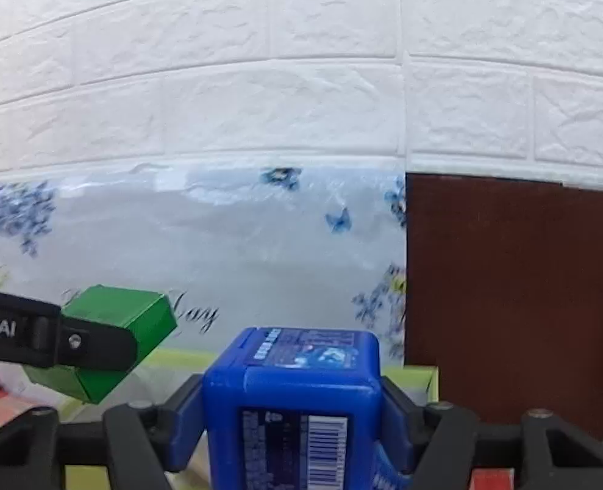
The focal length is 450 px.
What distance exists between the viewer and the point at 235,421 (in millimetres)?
113

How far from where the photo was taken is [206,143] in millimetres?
366

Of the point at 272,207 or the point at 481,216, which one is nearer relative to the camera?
the point at 481,216

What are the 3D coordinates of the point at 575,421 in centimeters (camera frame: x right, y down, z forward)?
(24.5, 15.1, 32.6)

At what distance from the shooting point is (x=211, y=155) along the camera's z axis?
0.368 m

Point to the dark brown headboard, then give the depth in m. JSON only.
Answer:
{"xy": [523, 295], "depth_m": 0.318}

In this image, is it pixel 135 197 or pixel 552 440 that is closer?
pixel 552 440

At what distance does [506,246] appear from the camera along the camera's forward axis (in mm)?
314

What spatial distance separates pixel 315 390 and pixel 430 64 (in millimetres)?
287

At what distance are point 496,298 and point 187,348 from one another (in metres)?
0.263

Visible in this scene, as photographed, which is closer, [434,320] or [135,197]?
[434,320]

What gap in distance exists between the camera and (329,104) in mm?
340

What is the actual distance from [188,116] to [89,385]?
0.259m

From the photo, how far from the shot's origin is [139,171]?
0.376m

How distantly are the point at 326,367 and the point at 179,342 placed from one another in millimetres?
295

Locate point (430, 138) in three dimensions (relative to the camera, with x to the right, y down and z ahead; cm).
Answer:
(9.8, -8.2, 33.0)

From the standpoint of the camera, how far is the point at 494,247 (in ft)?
1.038

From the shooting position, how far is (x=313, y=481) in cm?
11.0
